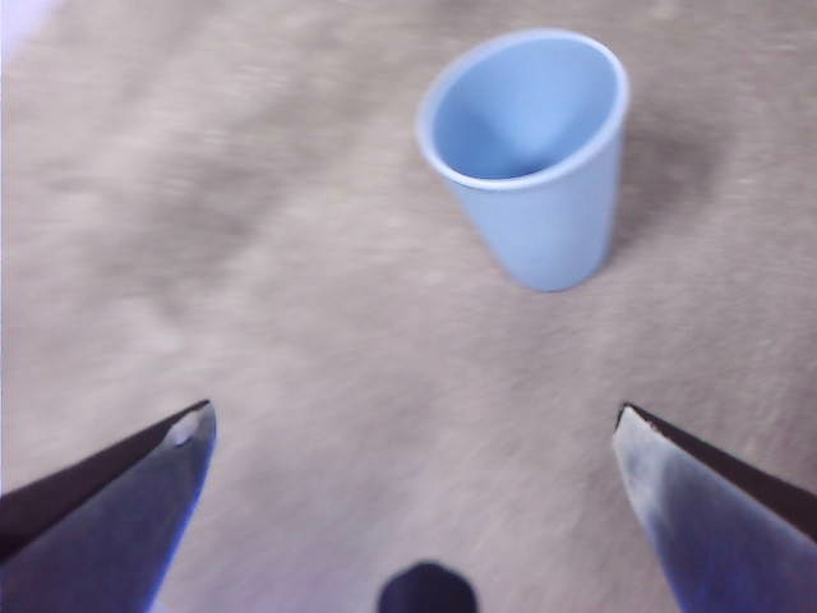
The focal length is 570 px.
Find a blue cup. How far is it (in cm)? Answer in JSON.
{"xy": [520, 121], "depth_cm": 27.7}
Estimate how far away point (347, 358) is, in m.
0.329
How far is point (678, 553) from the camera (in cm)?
10.7
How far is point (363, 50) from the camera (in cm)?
46.0
